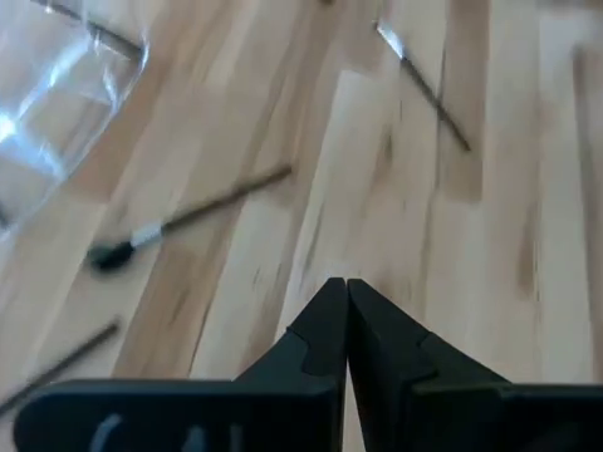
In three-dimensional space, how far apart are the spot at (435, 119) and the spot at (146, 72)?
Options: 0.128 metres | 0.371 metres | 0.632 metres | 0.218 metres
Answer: 0.218 metres
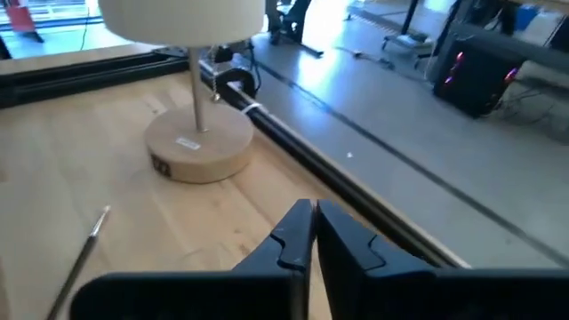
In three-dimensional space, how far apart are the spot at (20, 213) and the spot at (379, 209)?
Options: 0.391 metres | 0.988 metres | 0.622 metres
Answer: 0.391 metres
